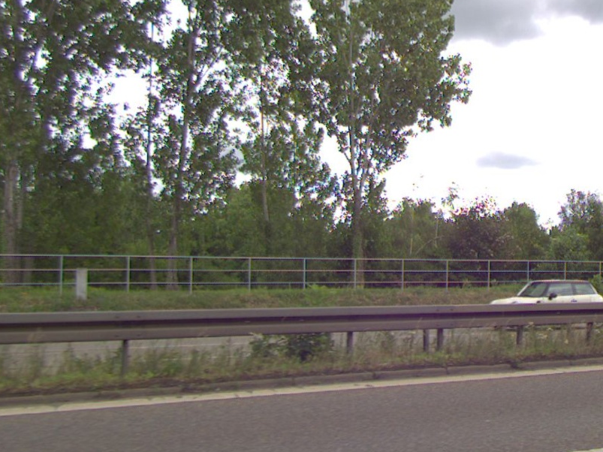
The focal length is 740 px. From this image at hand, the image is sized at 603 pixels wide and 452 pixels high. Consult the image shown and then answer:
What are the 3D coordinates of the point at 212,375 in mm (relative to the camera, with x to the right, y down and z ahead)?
(-942, 1566, 8390)

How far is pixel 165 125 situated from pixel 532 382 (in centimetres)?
2392

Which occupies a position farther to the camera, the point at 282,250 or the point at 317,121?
the point at 317,121

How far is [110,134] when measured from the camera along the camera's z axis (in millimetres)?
35532

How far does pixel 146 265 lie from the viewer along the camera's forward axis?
31.0m

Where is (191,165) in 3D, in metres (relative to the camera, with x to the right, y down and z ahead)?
(-4.07, -2.23, 30.28)

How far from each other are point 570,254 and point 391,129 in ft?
36.3

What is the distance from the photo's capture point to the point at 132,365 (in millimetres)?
8701

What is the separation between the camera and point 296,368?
8664mm

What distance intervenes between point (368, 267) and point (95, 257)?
1262cm

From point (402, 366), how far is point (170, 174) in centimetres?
2209

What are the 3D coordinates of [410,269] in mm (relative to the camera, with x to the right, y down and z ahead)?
(5392, 2054, 36234)

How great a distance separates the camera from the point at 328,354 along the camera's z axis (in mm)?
9386

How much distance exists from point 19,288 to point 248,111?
45.8ft

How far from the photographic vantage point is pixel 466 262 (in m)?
37.1

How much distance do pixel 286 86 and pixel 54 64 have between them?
371 inches

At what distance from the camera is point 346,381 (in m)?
8.38

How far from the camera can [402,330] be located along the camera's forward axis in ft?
32.4

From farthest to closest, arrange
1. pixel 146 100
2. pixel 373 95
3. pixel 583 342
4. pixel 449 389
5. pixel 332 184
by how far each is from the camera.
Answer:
pixel 373 95
pixel 332 184
pixel 146 100
pixel 583 342
pixel 449 389

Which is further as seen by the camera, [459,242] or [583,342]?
[459,242]

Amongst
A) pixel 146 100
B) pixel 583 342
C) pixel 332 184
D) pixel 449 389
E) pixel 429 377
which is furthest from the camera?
pixel 332 184

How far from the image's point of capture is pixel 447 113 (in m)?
32.1

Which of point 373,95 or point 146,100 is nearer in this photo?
point 146,100
